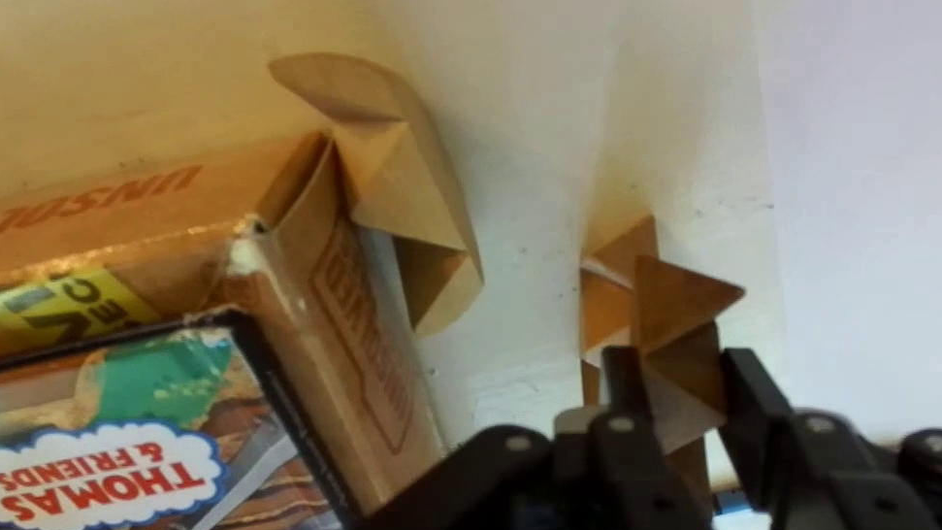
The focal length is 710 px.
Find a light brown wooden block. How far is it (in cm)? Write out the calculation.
Location: (396, 168)
Endpoints: (328, 53), (468, 306)
Size in the image = sqrt((468 - 328)**2 + (306 - 53)**2) = 289 px
Real size ~ 6.6 cm
Depth = focal length * real size / size in the image = 710 * 6.6 / 289 = 16.2 cm
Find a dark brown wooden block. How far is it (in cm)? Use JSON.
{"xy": [684, 304], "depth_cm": 17.3}
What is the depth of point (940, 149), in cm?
18.8
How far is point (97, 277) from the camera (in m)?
0.136
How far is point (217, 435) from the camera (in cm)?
14.9
